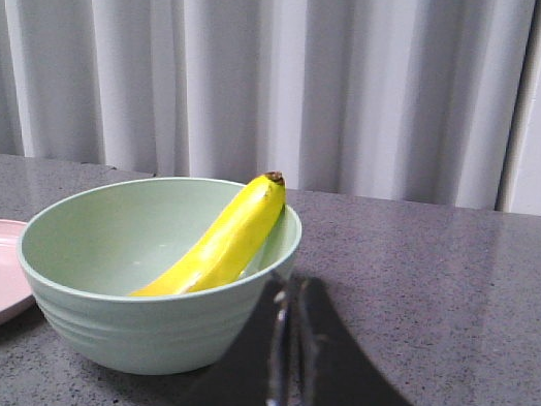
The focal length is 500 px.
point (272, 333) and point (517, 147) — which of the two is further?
point (517, 147)

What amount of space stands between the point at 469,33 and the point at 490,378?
43.3 cm

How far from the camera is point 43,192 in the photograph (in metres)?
0.69

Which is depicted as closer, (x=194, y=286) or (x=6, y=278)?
(x=194, y=286)

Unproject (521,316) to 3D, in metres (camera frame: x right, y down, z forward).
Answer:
(0.223, 0.100, 0.449)

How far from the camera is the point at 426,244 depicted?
1.879ft

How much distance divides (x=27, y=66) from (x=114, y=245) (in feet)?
1.52

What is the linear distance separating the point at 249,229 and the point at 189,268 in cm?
5.4

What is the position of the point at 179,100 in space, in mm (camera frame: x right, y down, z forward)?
(-137, -153, 756)

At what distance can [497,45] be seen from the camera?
1.970 feet

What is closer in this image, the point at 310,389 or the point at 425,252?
the point at 310,389

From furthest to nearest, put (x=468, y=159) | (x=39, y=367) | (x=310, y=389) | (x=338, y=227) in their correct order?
(x=468, y=159)
(x=338, y=227)
(x=39, y=367)
(x=310, y=389)

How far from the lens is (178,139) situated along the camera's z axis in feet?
2.57

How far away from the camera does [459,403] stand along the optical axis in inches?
13.91

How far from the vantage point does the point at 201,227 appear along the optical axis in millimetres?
474

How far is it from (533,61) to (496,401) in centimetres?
43.2

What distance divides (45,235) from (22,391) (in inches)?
4.19

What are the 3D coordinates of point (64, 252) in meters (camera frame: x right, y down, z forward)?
(-0.158, 0.038, 0.402)

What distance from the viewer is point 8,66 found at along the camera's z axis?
828 mm

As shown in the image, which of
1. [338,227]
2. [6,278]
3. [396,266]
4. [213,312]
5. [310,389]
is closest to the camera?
[310,389]

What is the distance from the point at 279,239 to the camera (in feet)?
1.35

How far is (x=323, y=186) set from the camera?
74.3 cm

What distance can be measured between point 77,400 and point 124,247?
0.447ft
